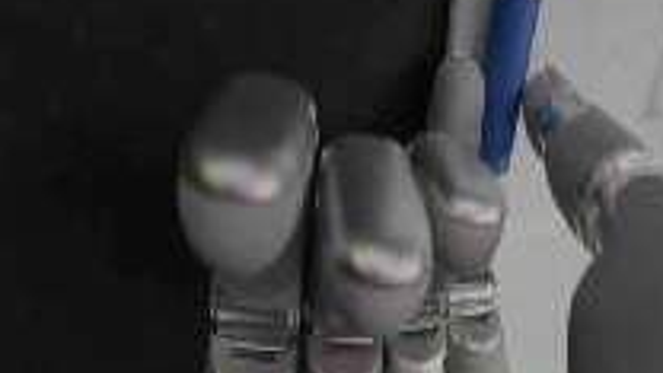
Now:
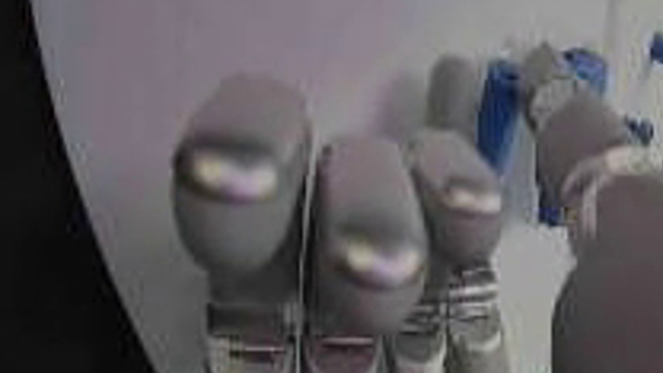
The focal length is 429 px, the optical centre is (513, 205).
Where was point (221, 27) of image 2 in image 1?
out of view
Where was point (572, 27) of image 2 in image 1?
out of view
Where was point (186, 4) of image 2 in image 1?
out of view
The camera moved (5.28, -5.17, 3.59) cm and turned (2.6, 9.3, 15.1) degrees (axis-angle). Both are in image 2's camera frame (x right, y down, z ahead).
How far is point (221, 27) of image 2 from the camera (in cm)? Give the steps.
In image 1: out of view, so can't triangulate
Estimated depth ≈ 8.6 cm
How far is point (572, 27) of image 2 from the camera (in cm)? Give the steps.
In image 1: out of view, so can't triangulate
Estimated depth ≈ 19.4 cm
